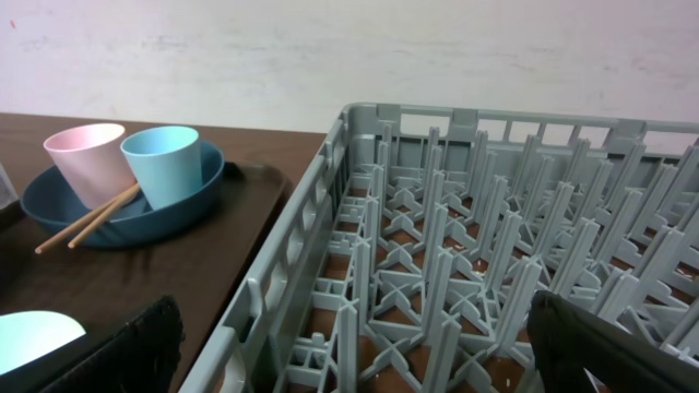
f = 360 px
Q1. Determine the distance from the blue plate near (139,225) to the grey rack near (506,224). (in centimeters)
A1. 33.0 cm

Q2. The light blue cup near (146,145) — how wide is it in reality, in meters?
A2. 0.069 m

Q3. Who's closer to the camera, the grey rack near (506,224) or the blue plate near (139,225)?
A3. The grey rack

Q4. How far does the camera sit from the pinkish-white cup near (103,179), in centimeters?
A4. 37.7 cm

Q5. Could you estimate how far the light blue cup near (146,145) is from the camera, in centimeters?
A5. 38.5 cm

